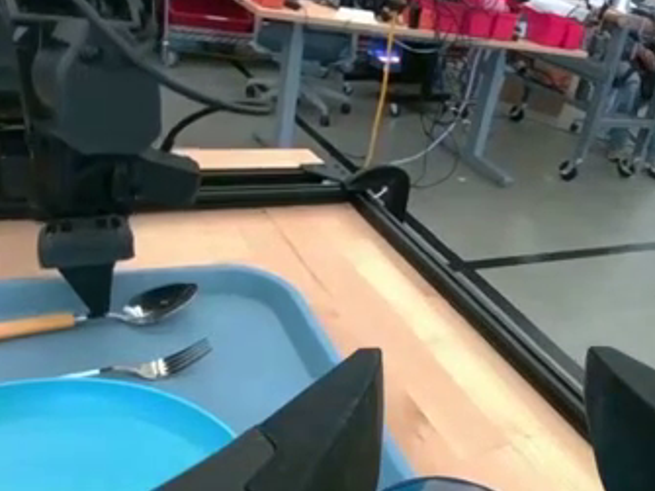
how much distance between gripper fingers and the round bright-blue plate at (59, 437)
Use a full sentence.
The distance from the fingertips to the round bright-blue plate is 370 millimeters.
